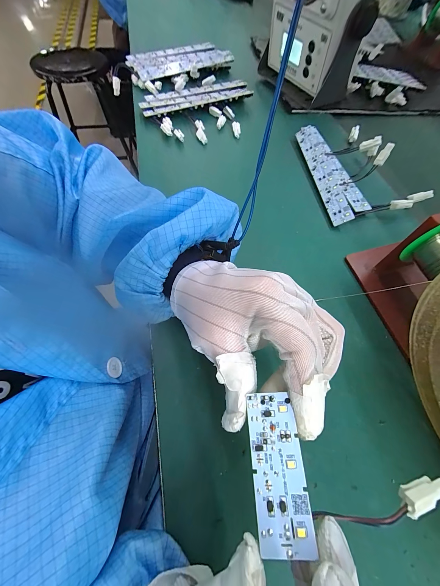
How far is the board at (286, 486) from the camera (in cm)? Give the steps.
Endpoints: (272, 393), (289, 560)
Physical size: about 8.1 cm
Size in pixels = sqrt((289 - 272)^2 + (560 - 393)^2) = 168 px
Focal length: about 230 px
Depth = focal length * physical size / size in pixels = 230 * 8.1 / 168 = 11.1 cm
